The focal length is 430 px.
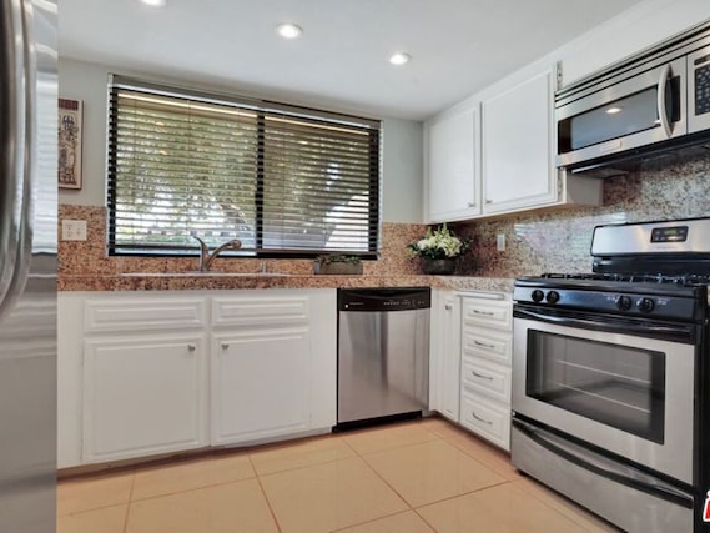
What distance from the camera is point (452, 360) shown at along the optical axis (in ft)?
8.03

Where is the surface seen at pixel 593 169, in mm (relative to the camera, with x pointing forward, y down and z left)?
(1995, -458, -1123)

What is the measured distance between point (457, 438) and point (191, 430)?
54.1 inches

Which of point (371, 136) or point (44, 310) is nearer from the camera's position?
point (44, 310)

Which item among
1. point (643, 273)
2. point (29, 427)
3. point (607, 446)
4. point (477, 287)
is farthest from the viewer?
point (477, 287)

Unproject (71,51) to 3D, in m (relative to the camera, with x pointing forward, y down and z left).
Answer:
(2.27, -1.12, 1.48)

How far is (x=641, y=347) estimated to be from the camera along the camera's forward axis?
145 centimetres

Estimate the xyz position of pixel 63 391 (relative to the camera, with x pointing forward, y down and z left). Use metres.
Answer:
(1.86, 0.53, 1.25)

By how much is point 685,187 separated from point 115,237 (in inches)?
114

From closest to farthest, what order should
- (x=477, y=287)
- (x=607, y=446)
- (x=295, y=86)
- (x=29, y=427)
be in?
(x=29, y=427), (x=607, y=446), (x=477, y=287), (x=295, y=86)

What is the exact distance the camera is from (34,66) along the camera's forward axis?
0.65m

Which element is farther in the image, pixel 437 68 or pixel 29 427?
pixel 437 68

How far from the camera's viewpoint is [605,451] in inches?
60.9

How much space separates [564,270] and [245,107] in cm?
217

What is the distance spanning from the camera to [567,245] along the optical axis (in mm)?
2369

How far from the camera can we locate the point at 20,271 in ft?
2.01

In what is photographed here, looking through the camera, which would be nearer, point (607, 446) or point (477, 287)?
point (607, 446)

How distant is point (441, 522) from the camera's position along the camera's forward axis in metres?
1.59

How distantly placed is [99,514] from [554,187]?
2.43 m

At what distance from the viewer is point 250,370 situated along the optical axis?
7.08 ft

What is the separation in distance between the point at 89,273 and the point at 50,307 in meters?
1.77

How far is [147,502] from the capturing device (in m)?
1.74

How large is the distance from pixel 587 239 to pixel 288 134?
1.94m
